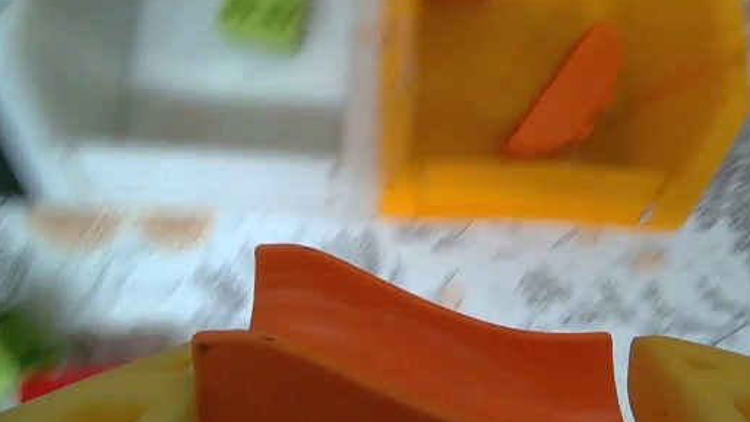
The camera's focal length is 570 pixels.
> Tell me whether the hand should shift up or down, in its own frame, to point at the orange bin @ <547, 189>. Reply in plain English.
For pointing at the orange bin @ <547, 189>, the required vertical shift in the tool frame is down.
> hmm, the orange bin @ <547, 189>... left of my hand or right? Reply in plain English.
Horizontally, the orange bin @ <547, 189> is offset from the gripper to the right.
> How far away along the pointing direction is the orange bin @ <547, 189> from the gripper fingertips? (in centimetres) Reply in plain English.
The forward distance from the fingertips along the gripper's axis to the orange bin @ <547, 189> is 11.4 cm.
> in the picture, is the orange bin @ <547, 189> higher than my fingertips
Yes.
